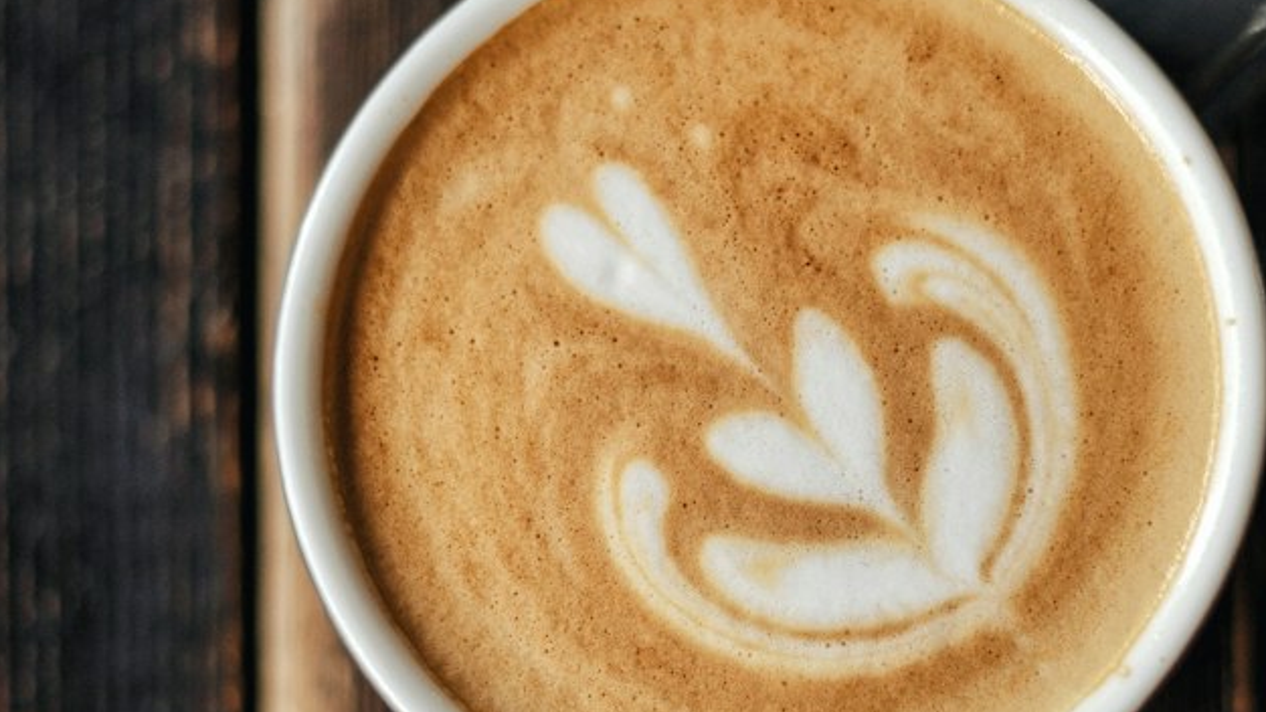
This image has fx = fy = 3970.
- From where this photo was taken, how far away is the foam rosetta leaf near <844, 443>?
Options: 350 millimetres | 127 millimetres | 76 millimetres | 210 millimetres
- 350 millimetres
